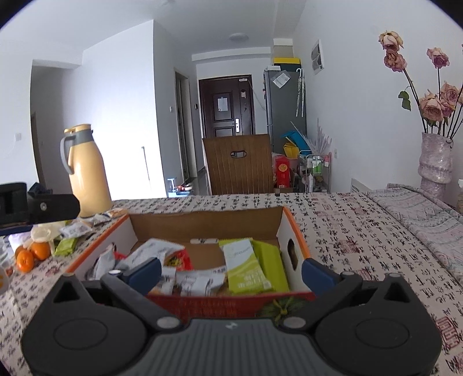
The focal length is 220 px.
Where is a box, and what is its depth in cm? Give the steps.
Pixel: (238, 162)
Edge pixels: (207, 167), (271, 163)
Span in pixels = sqrt((271 - 207)^2 + (167 - 163)^2) = 64 px
Actual span: about 37.4 cm
Depth = focal length * actual span / span in pixels = 220 * 37.4 / 64 = 128.6 cm
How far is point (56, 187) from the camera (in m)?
3.052
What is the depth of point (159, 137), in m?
2.637
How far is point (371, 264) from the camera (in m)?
0.308
